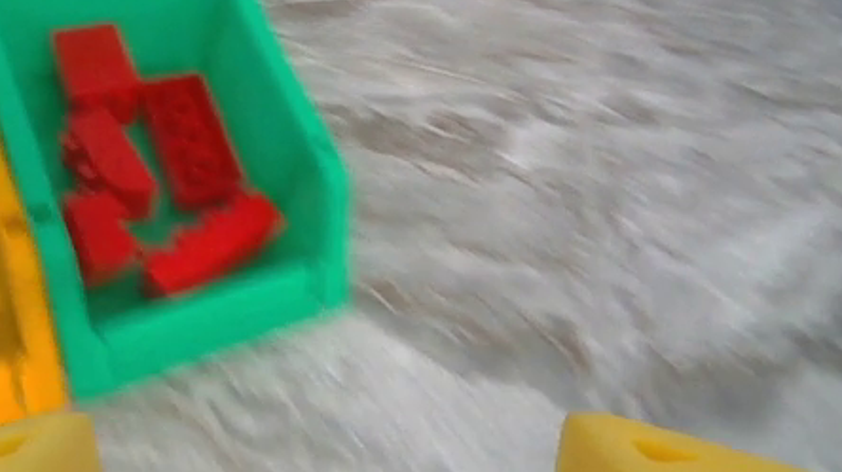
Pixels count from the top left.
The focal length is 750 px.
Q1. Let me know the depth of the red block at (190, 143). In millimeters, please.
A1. 351

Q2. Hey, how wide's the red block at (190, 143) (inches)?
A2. 1.3

